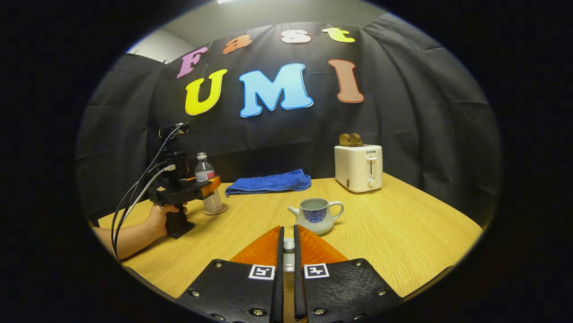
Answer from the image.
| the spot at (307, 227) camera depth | 25 centimeters |
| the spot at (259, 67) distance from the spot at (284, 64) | 14 centimeters |
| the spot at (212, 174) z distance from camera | 37 centimeters |
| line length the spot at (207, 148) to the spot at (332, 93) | 73 centimeters |
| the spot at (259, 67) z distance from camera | 59 centimeters |
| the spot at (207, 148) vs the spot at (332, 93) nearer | the spot at (332, 93) |
